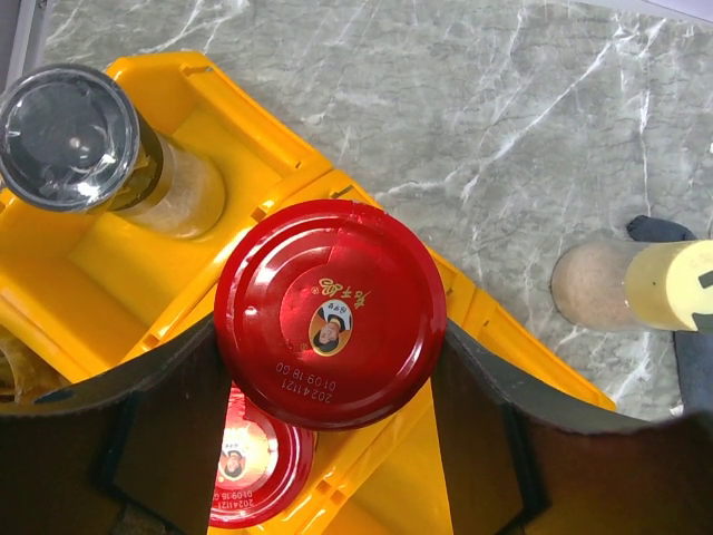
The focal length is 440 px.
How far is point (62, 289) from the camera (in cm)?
26.3
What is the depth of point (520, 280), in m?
0.315
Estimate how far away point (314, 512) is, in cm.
23.0
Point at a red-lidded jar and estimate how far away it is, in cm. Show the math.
Location: (330, 300)
Edges: (215, 314), (446, 314)
Span in the image = 446 - 215 = 231 px
Real span: about 6.4 cm
Distance = focal length * real span / span in the image = 440 * 6.4 / 231 = 12.2 cm
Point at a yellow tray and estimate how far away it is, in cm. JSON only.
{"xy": [97, 290], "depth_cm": 29.9}
